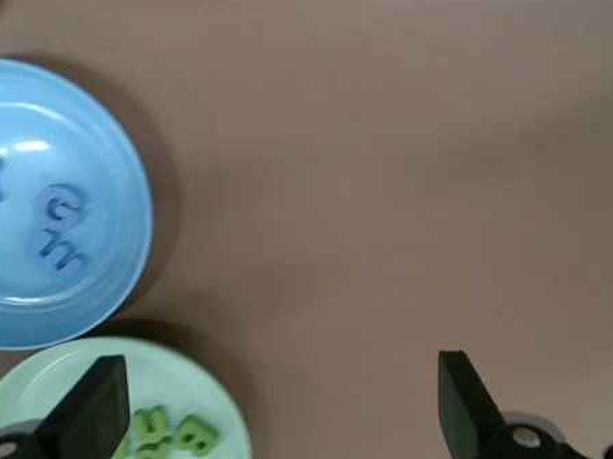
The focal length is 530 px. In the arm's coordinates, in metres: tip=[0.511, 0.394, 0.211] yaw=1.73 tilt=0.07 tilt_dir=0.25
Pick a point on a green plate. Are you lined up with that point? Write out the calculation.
Green plate: pixel (164, 377)
Spot straight below the gripper: (299, 195)
Gap right in the picture ≈ -0.104 m
Gap up in the picture ≈ -0.138 m
Picture right, in the arm's axes = (cos(yaw), sin(yaw)) = (cos(1.73), sin(1.73)) = (-0.159, 0.987)
Picture up, in the arm's axes = (-sin(yaw), cos(yaw)) = (-0.987, -0.159)
Move = gap right * picture right + gap up * picture up = -0.104 * (-0.159, 0.987) + (-0.138) * (-0.987, -0.159) = (0.153, -0.081) m
Goal = tip + move = (0.511, 0.394) + (0.153, -0.081) = (0.664, 0.313) m
Length of the move = sqrt(0.153^2 + (-0.081)^2) = 0.173 m
Lined up (within 0.02 m)? 0.173 >= 0.02, so no
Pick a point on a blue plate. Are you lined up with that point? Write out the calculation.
Blue plate: pixel (15, 194)
Spot straight below the gripper: (299, 195)
Gap right in the picture ≈ -0.196 m
Gap up in the picture ≈ 0.005 m
Picture right, in the arm's axes = (cos(yaw), sin(yaw)) = (cos(1.73), sin(1.73)) = (-0.159, 0.987)
Picture up, in the arm's axes = (-sin(yaw), cos(yaw)) = (-0.987, -0.159)
Move = gap right * picture right + gap up * picture up = -0.196 * (-0.159, 0.987) + 0.005 * (-0.987, -0.159) = (0.026, -0.194) m
Goal = tip + move = (0.511, 0.394) + (0.026, -0.194) = (0.537, 0.200) m
Length of the move = sqrt(0.026^2 + (-0.194)^2) = 0.196 m
Lined up (within 0.02 m)? 0.196 >= 0.02, so no
